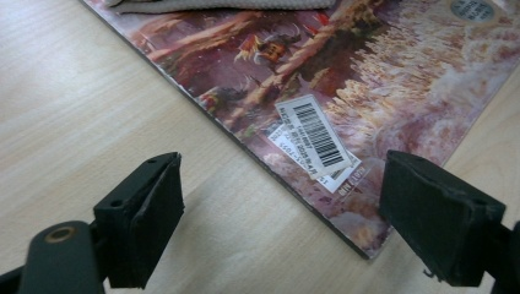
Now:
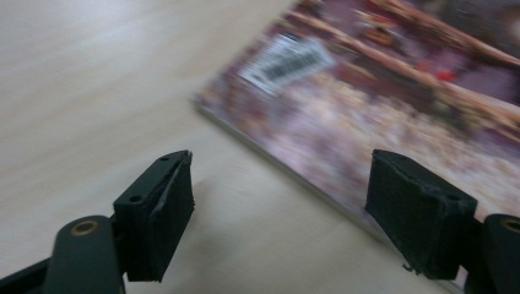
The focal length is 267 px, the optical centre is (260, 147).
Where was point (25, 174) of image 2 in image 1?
out of view
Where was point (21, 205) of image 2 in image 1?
out of view
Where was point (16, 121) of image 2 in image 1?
out of view
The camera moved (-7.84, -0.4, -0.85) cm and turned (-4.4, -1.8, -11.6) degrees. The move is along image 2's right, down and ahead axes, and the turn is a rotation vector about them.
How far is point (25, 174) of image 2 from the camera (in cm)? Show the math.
In image 1: out of view, so can't triangulate
Estimated depth ≈ 13.1 cm
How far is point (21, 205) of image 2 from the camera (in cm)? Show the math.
In image 1: out of view, so can't triangulate
Estimated depth ≈ 12.6 cm
